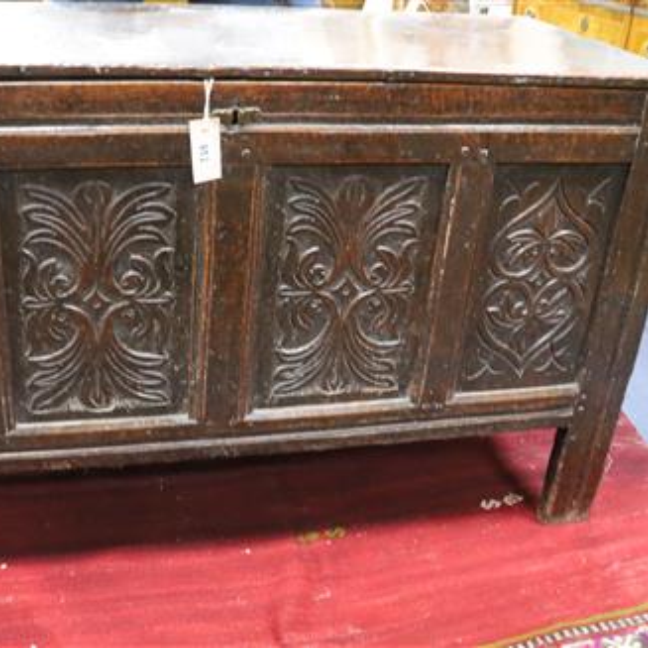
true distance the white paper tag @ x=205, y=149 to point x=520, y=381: 0.61 m
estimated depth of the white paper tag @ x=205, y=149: 1.74 m
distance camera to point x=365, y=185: 1.83 m
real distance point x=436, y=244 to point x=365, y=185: 0.14 m
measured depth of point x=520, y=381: 2.00 m
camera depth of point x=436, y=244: 1.88 m
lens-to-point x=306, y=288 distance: 1.87 m
